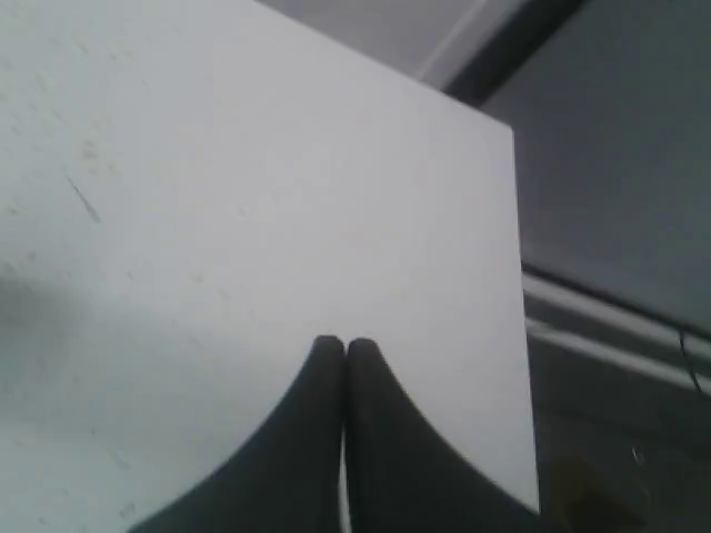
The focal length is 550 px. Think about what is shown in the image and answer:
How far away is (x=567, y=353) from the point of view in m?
1.71

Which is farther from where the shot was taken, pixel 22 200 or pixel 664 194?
pixel 664 194

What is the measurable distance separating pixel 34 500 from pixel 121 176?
207 millimetres

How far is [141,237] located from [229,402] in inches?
4.88

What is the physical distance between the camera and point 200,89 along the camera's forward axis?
18.06 inches

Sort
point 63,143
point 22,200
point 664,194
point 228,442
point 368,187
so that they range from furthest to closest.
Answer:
point 664,194 → point 368,187 → point 63,143 → point 22,200 → point 228,442

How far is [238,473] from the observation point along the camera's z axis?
0.07 meters

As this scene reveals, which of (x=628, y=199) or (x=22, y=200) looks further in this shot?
(x=628, y=199)

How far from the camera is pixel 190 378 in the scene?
0.33 metres

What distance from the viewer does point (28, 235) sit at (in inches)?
13.07

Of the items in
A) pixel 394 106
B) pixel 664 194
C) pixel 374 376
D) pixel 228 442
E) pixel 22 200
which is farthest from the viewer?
pixel 664 194

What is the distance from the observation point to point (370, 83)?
56.4 centimetres

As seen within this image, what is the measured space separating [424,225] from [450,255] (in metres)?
0.04

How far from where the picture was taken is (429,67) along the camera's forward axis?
856mm

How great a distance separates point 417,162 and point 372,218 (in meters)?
0.10

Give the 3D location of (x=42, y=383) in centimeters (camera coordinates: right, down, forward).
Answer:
(-16.5, 7.4, 29.3)

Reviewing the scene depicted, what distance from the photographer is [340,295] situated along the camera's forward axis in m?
0.40

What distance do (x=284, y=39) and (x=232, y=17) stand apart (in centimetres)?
5.2

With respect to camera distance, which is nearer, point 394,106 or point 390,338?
point 390,338

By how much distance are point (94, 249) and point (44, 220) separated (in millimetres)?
34

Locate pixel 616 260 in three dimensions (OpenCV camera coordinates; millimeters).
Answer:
(575, 36, 1217)

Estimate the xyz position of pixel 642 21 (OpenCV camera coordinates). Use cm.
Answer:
(39.1, -30.3, 75.2)

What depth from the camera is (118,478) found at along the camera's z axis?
284 mm
